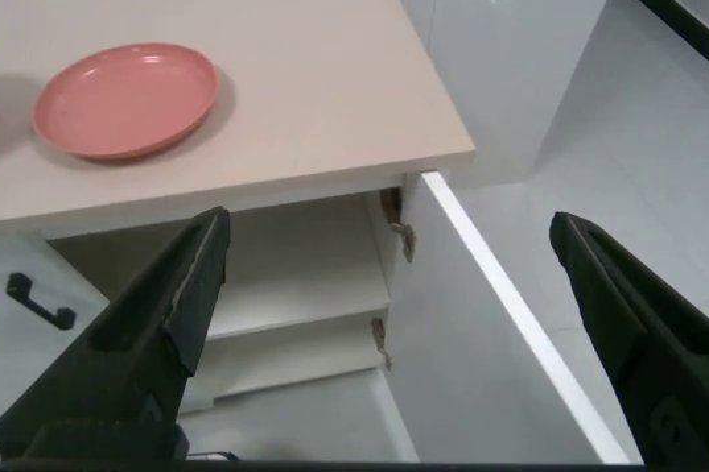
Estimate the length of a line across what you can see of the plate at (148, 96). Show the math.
Real size ≈ 16.4 cm
Edges: (33, 120), (218, 83)
Size in the image = √((218 - 33)² + (120 - 83)²) = 189 px
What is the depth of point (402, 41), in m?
0.51
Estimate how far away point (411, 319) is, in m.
0.61
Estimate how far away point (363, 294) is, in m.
0.71
